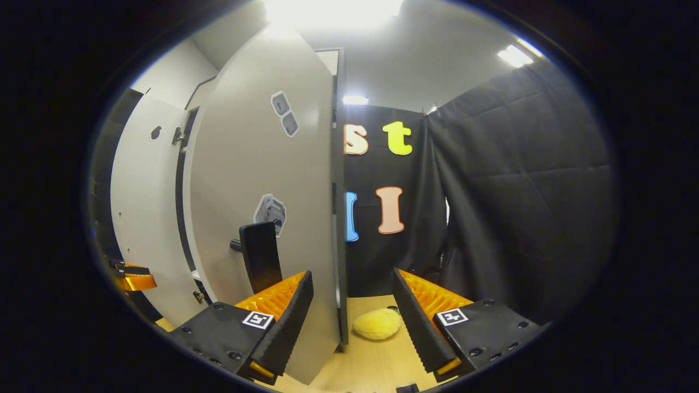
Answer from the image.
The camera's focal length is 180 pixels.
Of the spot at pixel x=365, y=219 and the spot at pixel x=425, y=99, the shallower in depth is the spot at pixel x=365, y=219.
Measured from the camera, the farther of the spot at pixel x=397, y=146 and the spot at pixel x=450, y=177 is the spot at pixel x=397, y=146.
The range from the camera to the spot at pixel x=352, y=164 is 961 mm.
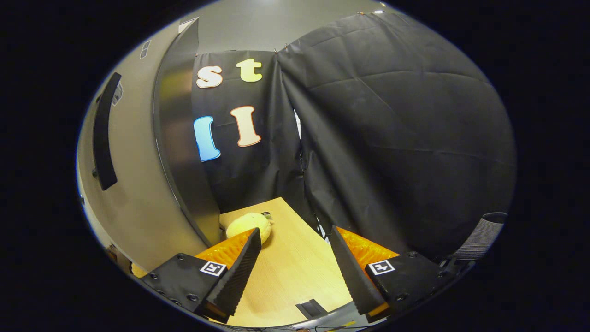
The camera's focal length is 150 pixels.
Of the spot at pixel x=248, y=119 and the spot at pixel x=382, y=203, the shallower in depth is the spot at pixel x=382, y=203.
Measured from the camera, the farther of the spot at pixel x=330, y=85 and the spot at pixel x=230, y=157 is the spot at pixel x=230, y=157.
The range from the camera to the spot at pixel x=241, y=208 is 966 mm.
